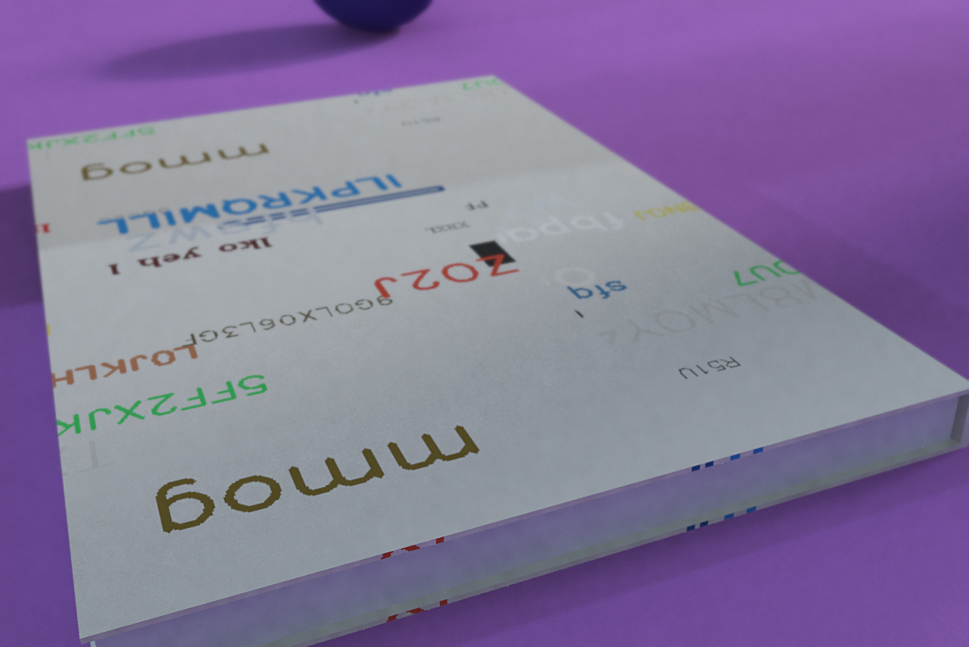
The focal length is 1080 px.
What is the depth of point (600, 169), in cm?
28.9
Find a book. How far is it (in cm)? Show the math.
Pixel: (421, 364)
Opposite edges: (55, 408), (842, 300)
Size in the image = sqrt((842 - 55)^2 + (408 - 300)^2) = 794 px
Actual size: about 15.2 cm
Distance from the camera = focal length * actual size / size in the image = 1080 * 15.2 / 794 = 20.7 cm
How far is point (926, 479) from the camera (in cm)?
18.8
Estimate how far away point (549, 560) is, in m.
0.171
